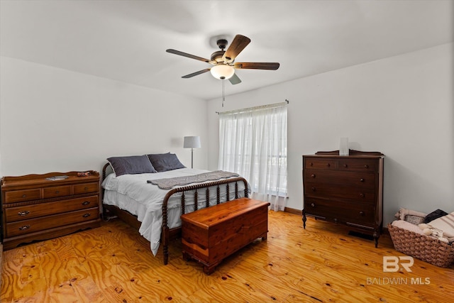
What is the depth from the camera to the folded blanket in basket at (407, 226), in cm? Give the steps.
Edges: (391, 223), (423, 233)
True size parallel to the image plane ≈ 38.3 cm
Size in pixels = √((423 - 391)² + (233 - 223)²) = 34 px
Focal length ≈ 210 px
Depth = focal length · true size / size in pixels = 210 · 38.3 / 34 = 236.6 cm
